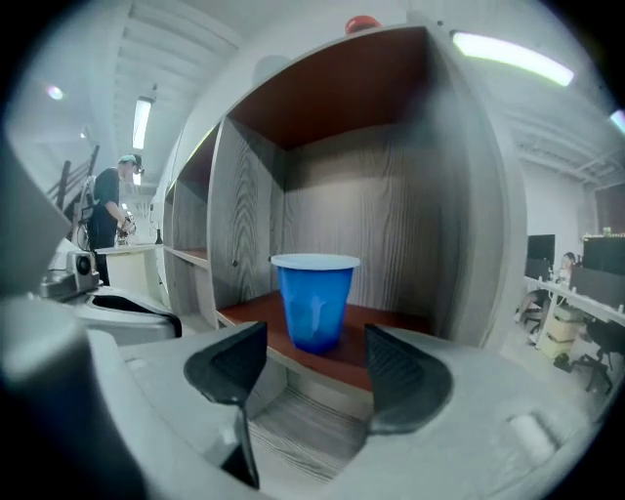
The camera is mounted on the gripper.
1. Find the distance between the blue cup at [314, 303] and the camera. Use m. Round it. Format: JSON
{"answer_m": 0.10}
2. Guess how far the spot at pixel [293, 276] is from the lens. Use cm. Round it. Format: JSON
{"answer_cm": 10}
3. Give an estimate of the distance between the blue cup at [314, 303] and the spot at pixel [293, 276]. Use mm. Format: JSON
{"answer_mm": 24}
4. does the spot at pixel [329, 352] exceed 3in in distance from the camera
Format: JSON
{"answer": true}
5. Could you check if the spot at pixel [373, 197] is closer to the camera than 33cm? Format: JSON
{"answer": true}
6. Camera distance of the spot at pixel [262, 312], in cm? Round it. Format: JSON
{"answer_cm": 18}
